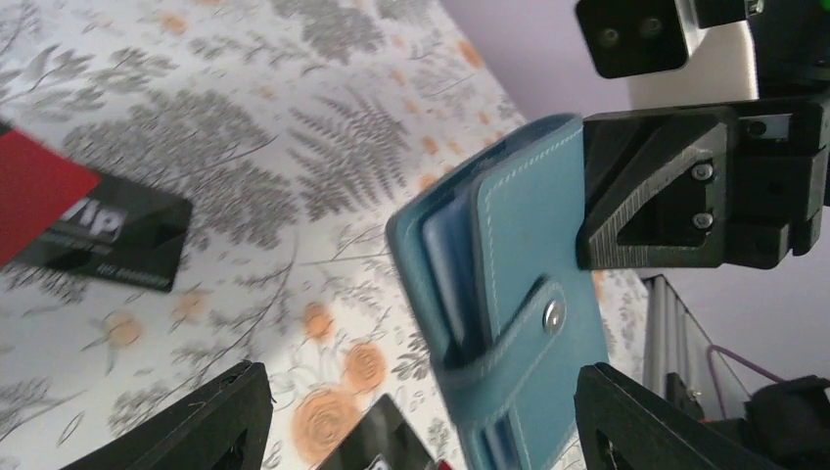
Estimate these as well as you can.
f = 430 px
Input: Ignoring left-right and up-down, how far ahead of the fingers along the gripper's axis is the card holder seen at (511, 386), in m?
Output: 0.017m
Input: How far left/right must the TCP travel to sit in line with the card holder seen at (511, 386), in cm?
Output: 2.4cm to the right
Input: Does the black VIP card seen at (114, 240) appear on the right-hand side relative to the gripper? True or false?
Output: false
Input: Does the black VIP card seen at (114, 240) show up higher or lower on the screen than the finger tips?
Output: higher
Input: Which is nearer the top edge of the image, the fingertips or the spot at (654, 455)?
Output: the fingertips
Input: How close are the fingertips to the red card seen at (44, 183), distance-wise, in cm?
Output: 19.1cm
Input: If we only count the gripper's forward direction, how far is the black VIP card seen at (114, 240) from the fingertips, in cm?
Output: 9.6cm
